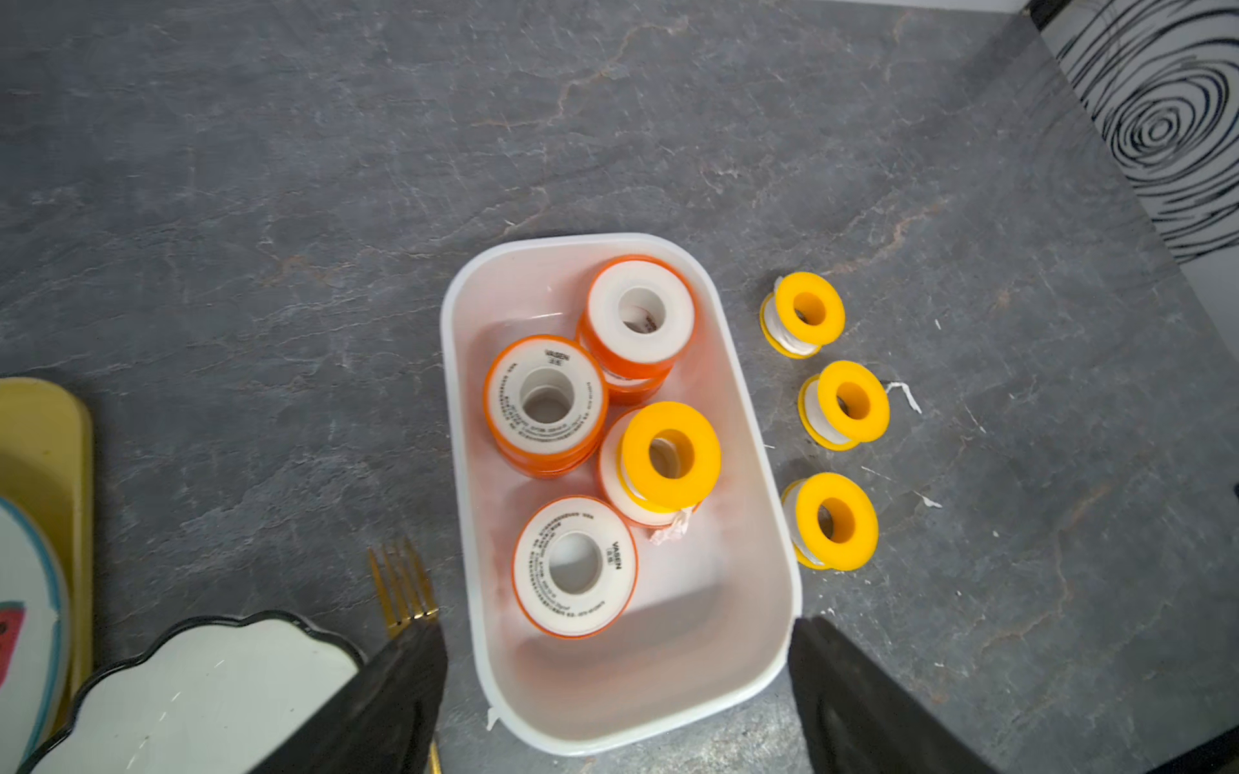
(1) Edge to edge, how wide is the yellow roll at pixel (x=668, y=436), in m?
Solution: 0.059 metres
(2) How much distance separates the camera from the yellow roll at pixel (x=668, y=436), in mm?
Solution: 257 millimetres
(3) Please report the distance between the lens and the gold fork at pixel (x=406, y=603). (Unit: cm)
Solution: 24.6 centimetres
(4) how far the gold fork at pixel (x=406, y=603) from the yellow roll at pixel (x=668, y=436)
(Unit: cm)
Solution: 17.4 centimetres
